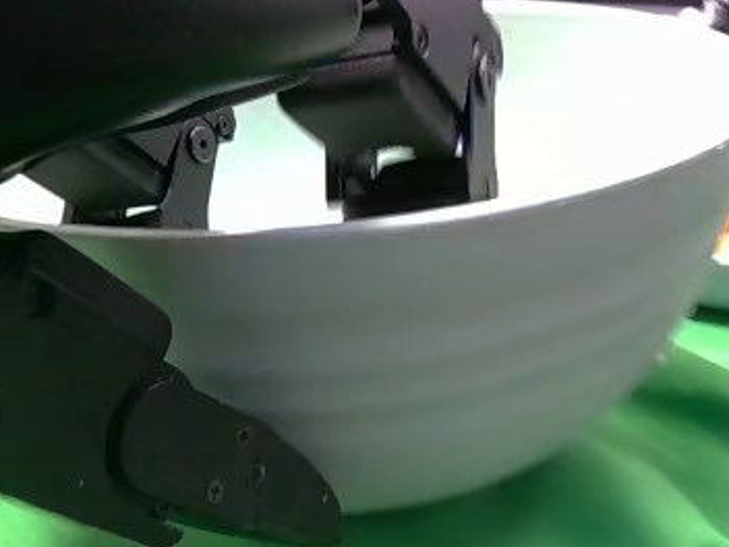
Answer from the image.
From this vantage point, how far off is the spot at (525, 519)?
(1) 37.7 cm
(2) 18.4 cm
2
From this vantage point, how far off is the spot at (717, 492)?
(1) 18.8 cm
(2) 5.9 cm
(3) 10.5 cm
1
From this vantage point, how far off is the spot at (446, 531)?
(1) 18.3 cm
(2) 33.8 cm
1
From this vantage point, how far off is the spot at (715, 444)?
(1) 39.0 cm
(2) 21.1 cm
2
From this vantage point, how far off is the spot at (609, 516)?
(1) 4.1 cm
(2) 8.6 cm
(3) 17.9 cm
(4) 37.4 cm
3
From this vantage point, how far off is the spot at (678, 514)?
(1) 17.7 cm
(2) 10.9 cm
1
